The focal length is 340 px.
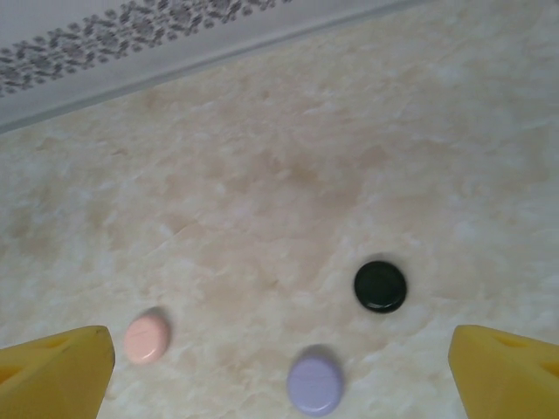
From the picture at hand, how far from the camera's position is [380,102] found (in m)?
0.415

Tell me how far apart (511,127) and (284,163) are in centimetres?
24.8

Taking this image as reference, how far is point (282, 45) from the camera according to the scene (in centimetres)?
49.8

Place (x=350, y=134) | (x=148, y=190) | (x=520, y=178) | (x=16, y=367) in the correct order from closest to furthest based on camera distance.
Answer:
1. (x=16, y=367)
2. (x=520, y=178)
3. (x=350, y=134)
4. (x=148, y=190)

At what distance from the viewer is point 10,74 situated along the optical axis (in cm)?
54.0

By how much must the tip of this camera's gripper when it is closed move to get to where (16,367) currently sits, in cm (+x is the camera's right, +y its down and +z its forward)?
(-5.5, -0.3, -2.3)

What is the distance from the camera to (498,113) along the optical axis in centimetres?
36.9

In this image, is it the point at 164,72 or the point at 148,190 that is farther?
the point at 164,72

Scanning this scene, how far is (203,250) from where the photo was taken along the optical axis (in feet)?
1.303

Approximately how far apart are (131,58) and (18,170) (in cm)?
25.5

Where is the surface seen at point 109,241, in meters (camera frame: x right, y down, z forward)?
(-0.218, 0.036, 0.439)

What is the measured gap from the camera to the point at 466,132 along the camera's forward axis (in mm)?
370

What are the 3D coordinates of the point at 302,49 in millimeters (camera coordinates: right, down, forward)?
(32, -232, 484)

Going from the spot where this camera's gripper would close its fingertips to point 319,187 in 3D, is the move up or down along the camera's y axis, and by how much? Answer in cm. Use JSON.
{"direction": "up", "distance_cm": 6.5}

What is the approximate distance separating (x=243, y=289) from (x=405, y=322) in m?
0.164

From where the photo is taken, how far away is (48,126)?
22.42 inches

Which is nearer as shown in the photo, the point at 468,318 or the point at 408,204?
the point at 468,318

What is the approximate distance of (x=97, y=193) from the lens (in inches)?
18.81

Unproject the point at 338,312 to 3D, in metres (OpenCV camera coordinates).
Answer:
(0.057, 0.096, 0.331)

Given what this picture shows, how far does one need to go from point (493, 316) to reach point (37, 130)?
0.693 metres

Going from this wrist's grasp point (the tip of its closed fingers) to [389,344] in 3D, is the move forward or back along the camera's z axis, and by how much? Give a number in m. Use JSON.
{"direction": "forward", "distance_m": 0.215}

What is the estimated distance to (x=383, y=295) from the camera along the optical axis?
30.9 centimetres

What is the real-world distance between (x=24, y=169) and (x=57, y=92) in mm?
144

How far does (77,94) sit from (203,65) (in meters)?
0.234

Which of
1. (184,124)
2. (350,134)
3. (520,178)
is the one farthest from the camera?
(184,124)

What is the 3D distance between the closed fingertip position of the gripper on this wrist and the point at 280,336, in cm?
25.8
